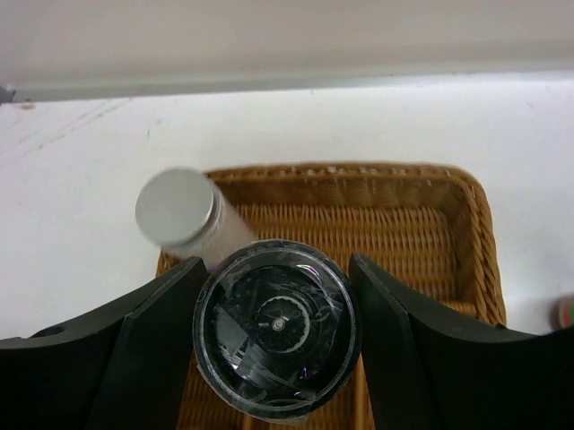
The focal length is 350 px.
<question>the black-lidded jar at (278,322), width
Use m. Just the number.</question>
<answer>0.060</answer>
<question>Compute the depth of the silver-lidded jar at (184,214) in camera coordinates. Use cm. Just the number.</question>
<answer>23.4</answer>
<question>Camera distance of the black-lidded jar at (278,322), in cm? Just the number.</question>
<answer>12.3</answer>
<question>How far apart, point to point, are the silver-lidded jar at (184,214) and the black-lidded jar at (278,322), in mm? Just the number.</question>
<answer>135</answer>
